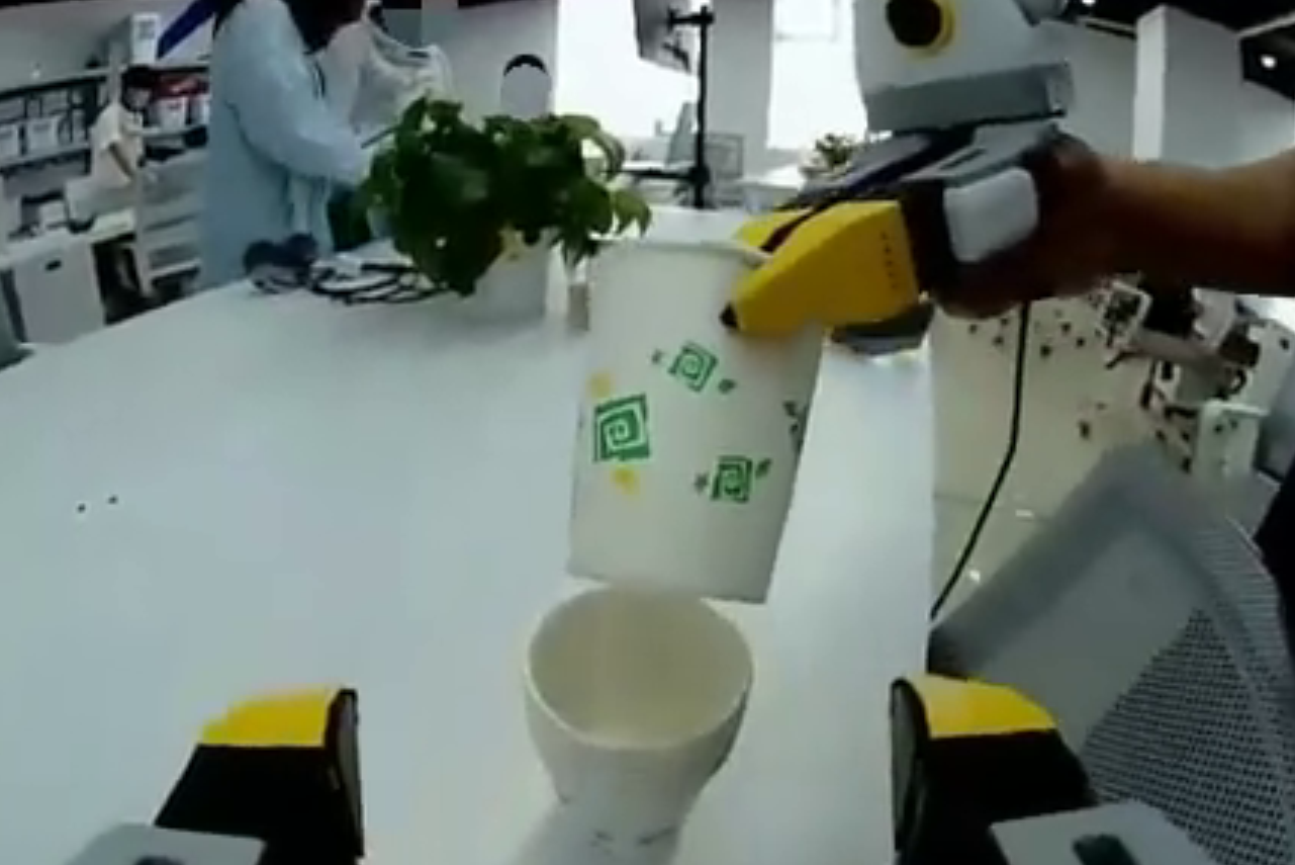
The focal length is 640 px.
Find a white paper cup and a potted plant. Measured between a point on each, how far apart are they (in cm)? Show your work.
White paper cup: pixel (696, 408), depth ≈ 15.0 cm
Potted plant: pixel (471, 195), depth ≈ 71.3 cm
Offset across the image ≈ 29.9 cm
Depth offset = 71.3 - 15.0 = 56.3 cm
Straight-line distance = √(offset across the image² + depth offset²) = √(29.9² + 56.3²) = 63.7 cm
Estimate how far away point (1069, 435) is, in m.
2.28
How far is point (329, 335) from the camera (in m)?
0.80
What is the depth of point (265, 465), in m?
0.49
